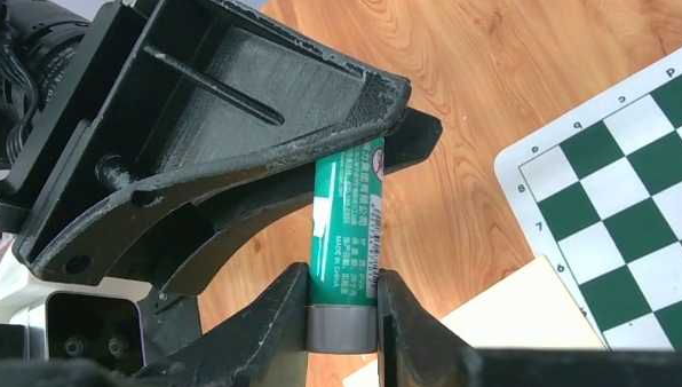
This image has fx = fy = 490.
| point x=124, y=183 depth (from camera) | 14.8 cm. |
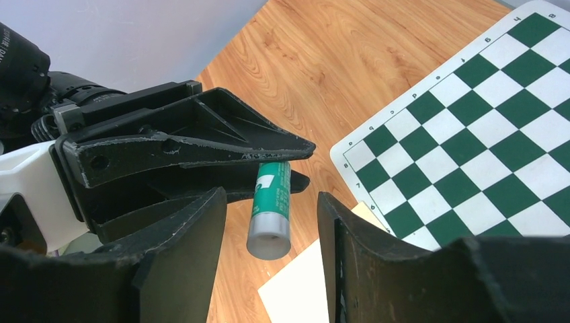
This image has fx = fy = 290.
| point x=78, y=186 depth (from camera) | 14.3 cm. |
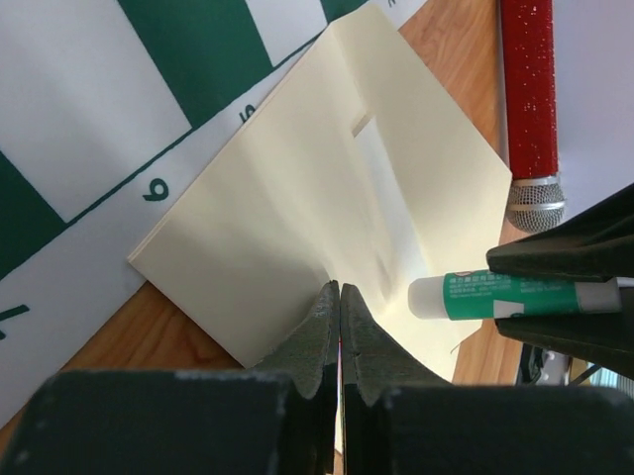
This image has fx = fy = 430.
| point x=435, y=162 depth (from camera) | 19.8 cm. |
